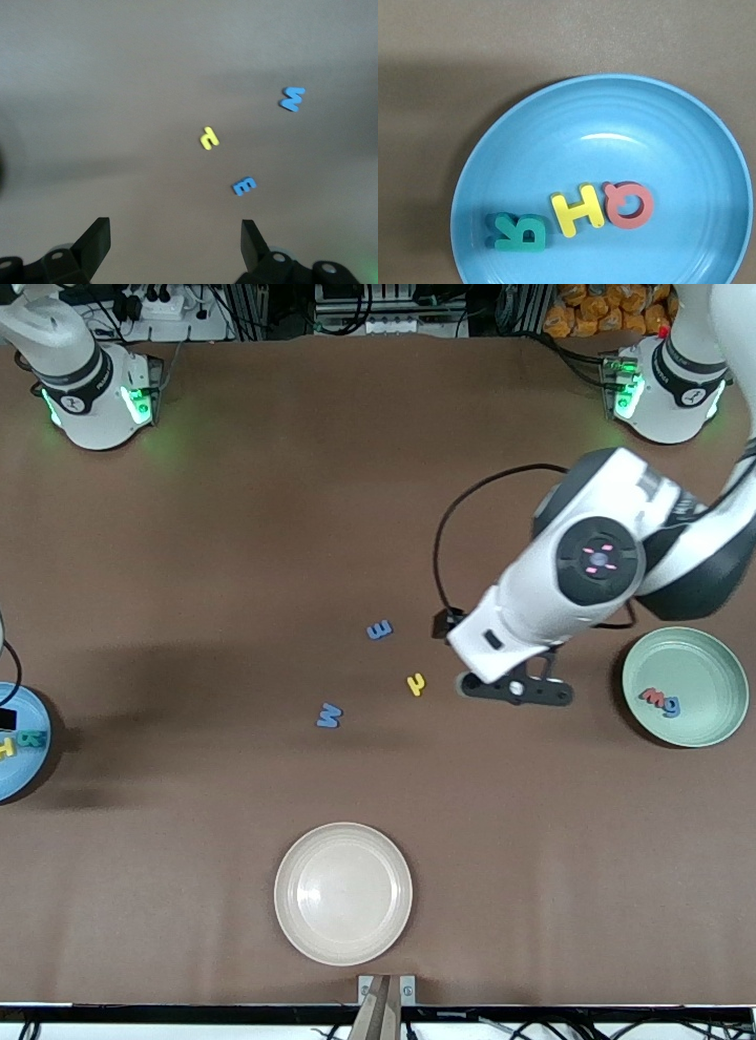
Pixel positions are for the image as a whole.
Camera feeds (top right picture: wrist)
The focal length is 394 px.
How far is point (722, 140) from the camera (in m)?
0.249
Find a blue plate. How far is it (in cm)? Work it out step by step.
Position in the image: (700, 269)
Edges: (451, 216), (752, 216)
Size in pixels = 752 - 451 = 301 px
Actual size ≈ 19.5 cm
Depth = focal length · actual size / size in pixels = 394 · 19.5 / 301 = 25.5 cm
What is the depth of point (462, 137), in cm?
25.3
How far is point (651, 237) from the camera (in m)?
0.280
